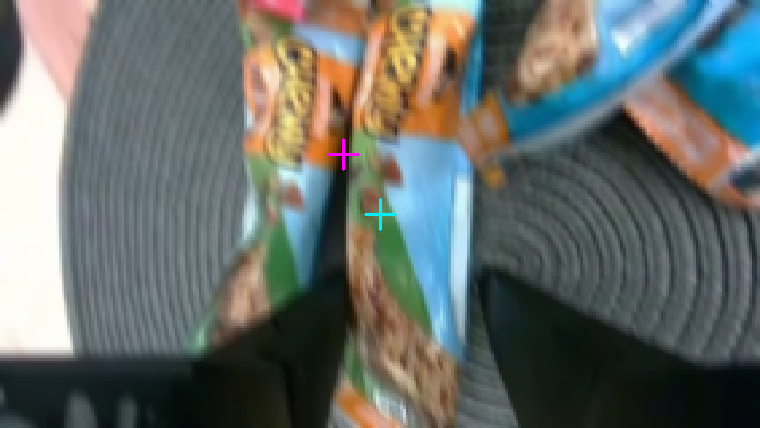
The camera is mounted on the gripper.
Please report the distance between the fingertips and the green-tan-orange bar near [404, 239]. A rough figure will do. ~2cm
